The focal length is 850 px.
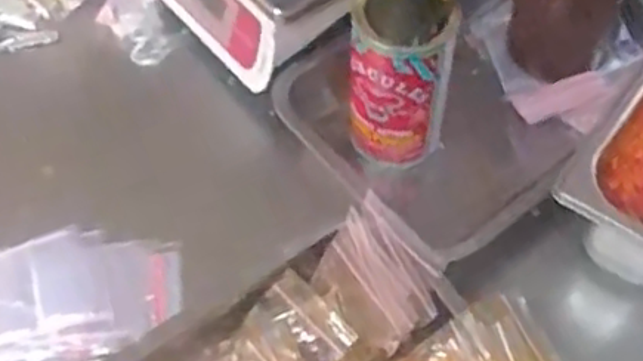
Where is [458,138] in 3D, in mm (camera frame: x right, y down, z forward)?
(119, -36, 726)

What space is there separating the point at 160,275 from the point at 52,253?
79 millimetres

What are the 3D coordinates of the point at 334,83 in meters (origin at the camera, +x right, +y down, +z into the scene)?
(0.011, -0.076, 0.666)

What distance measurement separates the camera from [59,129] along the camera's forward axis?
75.7 centimetres

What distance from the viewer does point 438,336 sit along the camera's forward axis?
1.770 ft

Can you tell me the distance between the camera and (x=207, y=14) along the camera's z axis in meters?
0.700

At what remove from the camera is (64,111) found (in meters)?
0.756

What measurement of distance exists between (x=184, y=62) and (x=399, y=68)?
0.248 meters

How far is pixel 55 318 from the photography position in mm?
606

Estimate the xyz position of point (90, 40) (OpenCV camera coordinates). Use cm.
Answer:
(-19.7, -12.0, 74.4)

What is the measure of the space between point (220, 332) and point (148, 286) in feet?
0.264

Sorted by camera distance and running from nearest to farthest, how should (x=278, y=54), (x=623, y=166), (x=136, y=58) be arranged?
(x=623, y=166)
(x=278, y=54)
(x=136, y=58)

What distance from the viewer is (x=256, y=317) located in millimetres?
575

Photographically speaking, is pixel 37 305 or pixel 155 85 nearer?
pixel 37 305

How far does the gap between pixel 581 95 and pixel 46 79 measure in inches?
17.92

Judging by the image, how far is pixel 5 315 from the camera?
61.7 centimetres

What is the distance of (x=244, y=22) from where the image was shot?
2.173ft

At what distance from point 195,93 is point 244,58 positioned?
8.5 cm

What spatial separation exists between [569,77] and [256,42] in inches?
9.85

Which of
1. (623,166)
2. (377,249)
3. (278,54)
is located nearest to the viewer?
(377,249)

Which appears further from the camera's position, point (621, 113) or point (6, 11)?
point (6, 11)

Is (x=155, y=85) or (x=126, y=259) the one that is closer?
(x=126, y=259)

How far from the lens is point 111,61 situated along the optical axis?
73.9 cm
